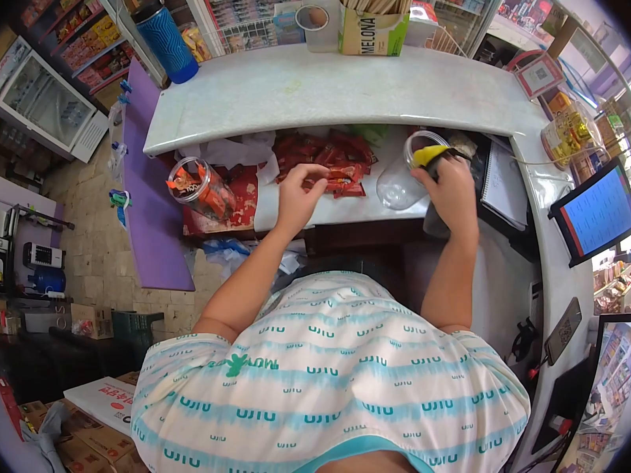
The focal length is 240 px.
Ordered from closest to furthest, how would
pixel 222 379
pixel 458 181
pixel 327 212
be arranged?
pixel 222 379
pixel 458 181
pixel 327 212

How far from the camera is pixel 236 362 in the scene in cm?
19.7

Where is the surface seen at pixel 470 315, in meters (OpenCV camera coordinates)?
(0.265, 0.132, 0.337)

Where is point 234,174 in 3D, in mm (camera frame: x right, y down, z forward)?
(-215, -168, 611)

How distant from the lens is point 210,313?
35.7cm

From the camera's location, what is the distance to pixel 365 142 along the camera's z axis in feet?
1.893

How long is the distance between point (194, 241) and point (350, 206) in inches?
17.32

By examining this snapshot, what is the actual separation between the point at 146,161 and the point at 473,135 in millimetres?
806

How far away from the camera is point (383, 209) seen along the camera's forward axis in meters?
0.579

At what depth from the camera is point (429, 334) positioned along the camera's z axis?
0.785ft

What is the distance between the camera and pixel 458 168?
26.5 cm

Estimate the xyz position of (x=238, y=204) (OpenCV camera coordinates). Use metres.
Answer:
(-0.195, -0.082, 0.592)

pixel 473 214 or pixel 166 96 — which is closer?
pixel 473 214

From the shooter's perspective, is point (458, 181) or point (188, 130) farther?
point (188, 130)

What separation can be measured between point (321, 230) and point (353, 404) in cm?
80.2

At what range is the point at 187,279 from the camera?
528mm

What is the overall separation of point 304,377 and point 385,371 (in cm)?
7.4

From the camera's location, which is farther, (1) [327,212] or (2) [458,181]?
(1) [327,212]

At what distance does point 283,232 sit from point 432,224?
0.793ft

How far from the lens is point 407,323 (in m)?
0.252

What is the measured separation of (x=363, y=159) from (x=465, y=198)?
34.8 cm

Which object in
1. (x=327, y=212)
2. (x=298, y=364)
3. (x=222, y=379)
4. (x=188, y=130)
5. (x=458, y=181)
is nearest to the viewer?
(x=222, y=379)

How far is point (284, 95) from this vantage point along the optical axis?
0.412 m
